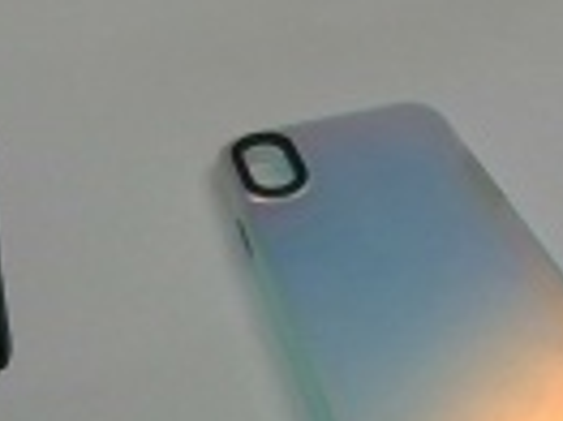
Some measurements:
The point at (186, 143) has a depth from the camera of 30.6 cm.
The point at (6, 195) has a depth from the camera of 28.8 cm.
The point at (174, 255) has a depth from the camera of 26.6 cm.
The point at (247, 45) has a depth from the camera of 35.2 cm.
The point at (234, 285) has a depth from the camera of 25.6 cm.
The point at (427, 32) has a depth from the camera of 35.7 cm.
